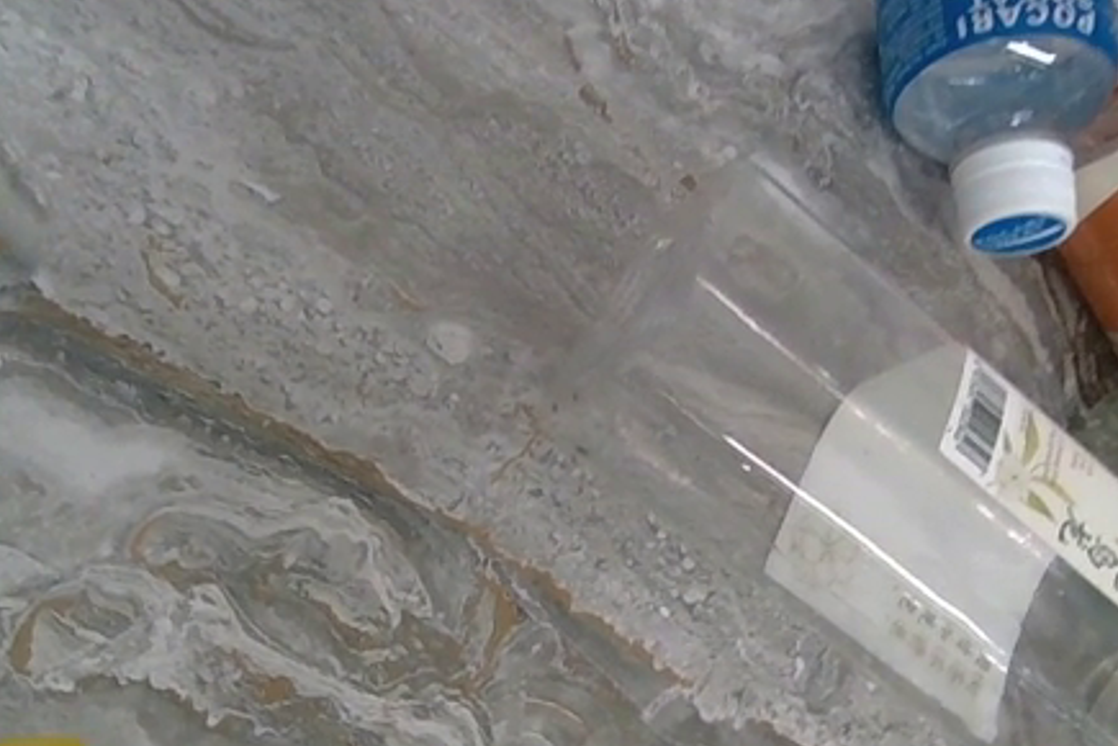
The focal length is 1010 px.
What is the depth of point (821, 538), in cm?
26.0
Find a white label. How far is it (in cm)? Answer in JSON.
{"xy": [998, 441], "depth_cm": 22.4}
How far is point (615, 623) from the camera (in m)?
0.230
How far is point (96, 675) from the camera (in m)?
0.185
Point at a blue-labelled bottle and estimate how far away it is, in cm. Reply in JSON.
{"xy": [998, 29], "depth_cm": 26.2}
